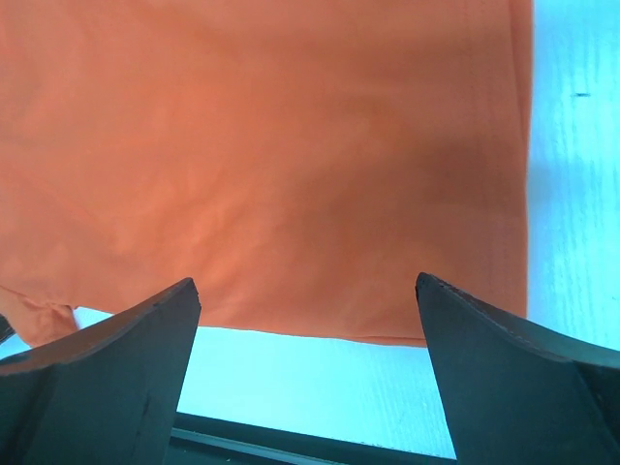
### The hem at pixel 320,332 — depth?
228 mm

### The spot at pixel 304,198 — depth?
205 mm

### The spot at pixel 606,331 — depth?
161 mm

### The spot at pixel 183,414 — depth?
318 mm

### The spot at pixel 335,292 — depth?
214 mm

